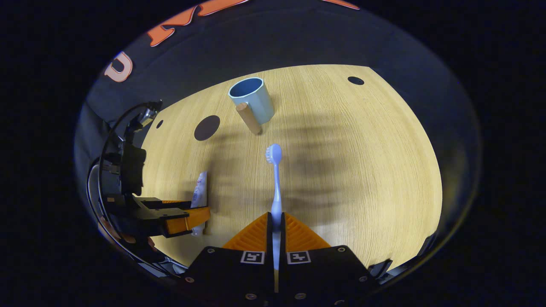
Question: please estimate depth for pixel x=293, y=79
Reply in plain English.
Answer: Roughly 0.369 meters from the viewpoint.

Question: Depth of pixel x=361, y=110 from the viewer? Reply in plain English.
Answer: The depth is 0.265 meters.

Question: How much distance separates the camera from pixel x=265, y=124? Reply in plain English.
Answer: Estimated at 0.302 meters.

